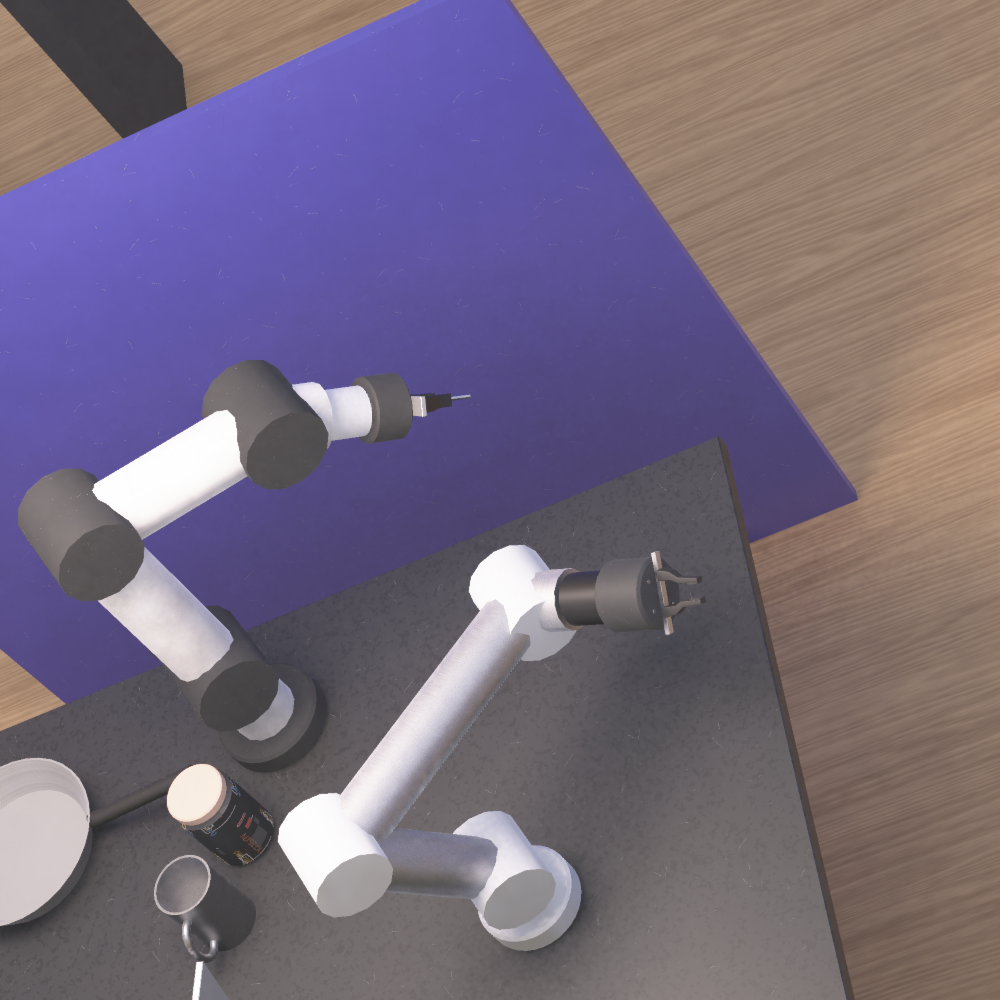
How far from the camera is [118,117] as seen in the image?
5.488 meters

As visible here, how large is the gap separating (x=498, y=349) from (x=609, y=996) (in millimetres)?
1001

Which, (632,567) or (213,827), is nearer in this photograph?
(632,567)

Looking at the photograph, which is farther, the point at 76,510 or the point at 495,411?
the point at 495,411

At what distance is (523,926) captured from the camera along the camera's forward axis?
3665mm

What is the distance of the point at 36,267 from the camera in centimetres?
398.6

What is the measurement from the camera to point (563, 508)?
4.006 m

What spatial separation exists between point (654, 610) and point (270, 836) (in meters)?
0.679

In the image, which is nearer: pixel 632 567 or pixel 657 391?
pixel 632 567

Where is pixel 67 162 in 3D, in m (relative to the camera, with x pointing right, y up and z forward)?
(-0.795, 0.620, 5.806)

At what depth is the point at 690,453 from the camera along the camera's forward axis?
3.959 meters

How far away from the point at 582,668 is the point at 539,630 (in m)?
0.250

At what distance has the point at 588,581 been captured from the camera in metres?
3.576

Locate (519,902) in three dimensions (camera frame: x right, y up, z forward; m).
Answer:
(0.022, -0.461, 3.614)

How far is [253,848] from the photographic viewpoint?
154.22 inches

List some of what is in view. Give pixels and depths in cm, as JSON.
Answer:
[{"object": "mug", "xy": [204, 906], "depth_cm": 380.8}]

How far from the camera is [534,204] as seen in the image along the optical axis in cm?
401.9

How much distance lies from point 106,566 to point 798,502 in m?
1.305
